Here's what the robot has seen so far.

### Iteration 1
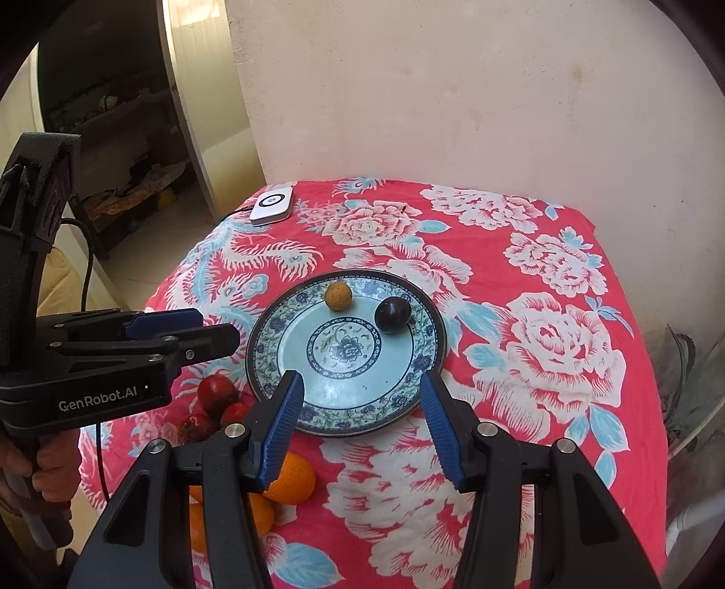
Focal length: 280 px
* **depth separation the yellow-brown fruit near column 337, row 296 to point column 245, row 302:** 3.8 centimeters
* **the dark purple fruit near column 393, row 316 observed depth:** 19.7 centimeters

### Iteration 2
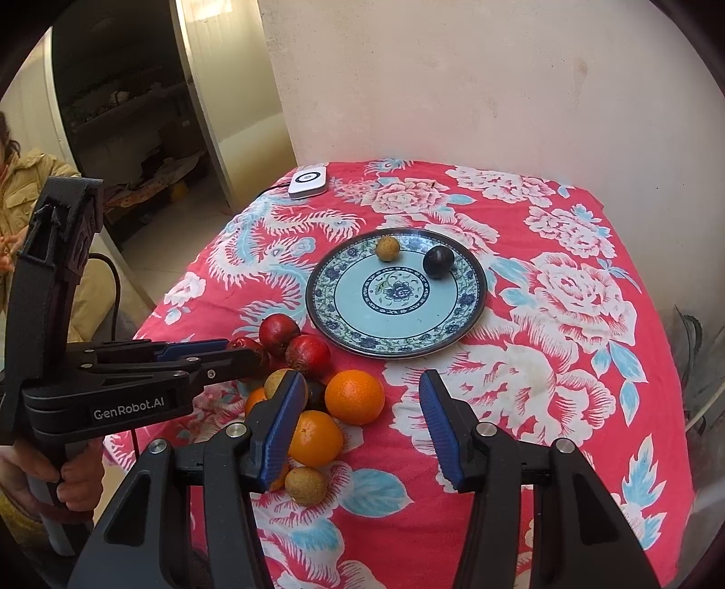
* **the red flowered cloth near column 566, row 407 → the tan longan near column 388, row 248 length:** 19.8 centimeters
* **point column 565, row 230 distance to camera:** 27.0 centimeters
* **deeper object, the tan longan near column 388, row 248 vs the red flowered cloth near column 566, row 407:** The tan longan
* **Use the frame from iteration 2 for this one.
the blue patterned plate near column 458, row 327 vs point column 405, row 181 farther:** Point column 405, row 181

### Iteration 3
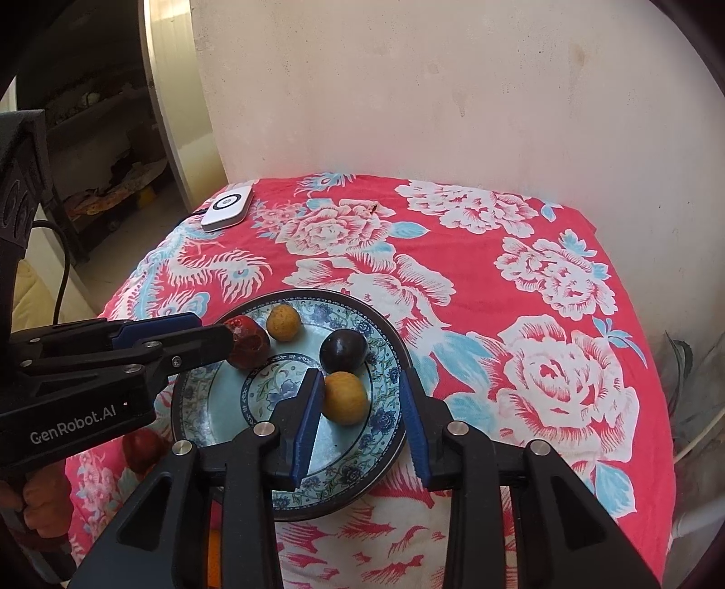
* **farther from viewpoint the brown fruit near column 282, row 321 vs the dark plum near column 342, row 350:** The brown fruit
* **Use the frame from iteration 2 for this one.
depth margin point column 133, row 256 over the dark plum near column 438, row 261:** 145.0 centimeters
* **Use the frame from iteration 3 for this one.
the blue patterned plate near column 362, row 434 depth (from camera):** 13.3 centimeters
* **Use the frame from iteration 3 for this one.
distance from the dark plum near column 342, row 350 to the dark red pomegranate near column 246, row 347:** 5.7 centimeters
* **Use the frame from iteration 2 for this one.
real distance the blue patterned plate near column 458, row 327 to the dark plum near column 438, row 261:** 6.0 centimeters
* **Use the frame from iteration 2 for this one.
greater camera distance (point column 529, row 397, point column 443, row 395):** Point column 529, row 397
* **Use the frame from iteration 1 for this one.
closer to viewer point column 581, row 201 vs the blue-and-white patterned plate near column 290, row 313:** The blue-and-white patterned plate near column 290, row 313
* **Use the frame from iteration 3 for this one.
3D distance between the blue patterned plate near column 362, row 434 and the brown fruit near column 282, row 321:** 8.2 centimeters
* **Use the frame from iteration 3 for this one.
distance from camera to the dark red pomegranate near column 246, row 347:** 15.0 centimeters
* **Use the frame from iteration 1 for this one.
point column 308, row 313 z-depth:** 23.4 centimeters
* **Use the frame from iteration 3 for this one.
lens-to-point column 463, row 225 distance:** 26.6 centimeters
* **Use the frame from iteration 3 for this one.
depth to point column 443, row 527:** 9.8 centimeters
